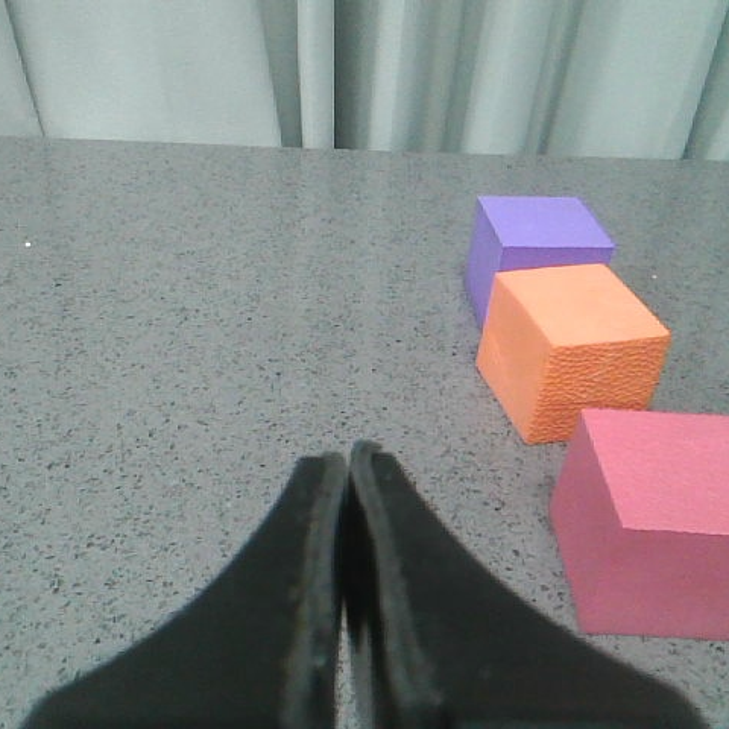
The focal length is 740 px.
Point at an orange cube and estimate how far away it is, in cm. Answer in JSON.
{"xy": [571, 340], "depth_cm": 32.3}
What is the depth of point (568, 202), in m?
0.435
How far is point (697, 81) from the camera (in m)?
0.622
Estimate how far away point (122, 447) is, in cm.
34.1
